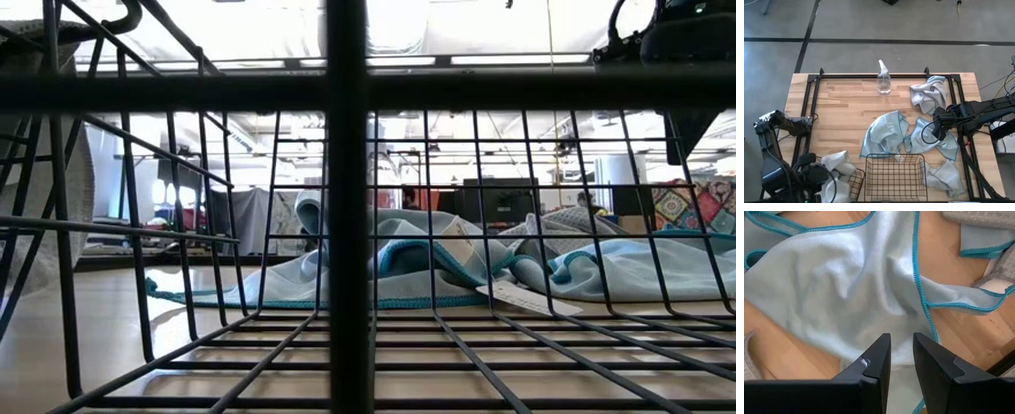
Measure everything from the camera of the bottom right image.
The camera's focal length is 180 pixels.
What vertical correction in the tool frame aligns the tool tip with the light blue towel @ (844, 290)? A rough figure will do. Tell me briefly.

Looks like 1cm up.

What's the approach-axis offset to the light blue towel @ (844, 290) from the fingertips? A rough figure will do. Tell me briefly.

About 9cm.

